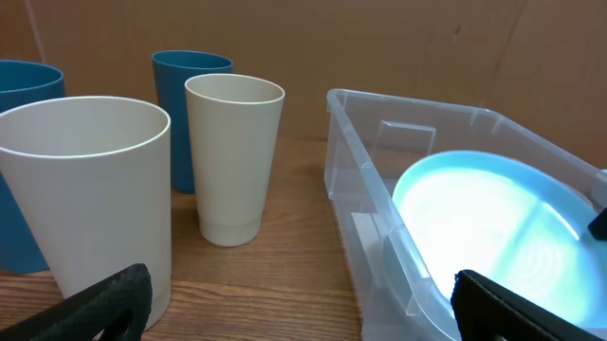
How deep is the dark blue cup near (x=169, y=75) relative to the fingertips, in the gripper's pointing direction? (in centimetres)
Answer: 25.8 cm
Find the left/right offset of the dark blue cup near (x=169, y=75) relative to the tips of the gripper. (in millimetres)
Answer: 140 mm left
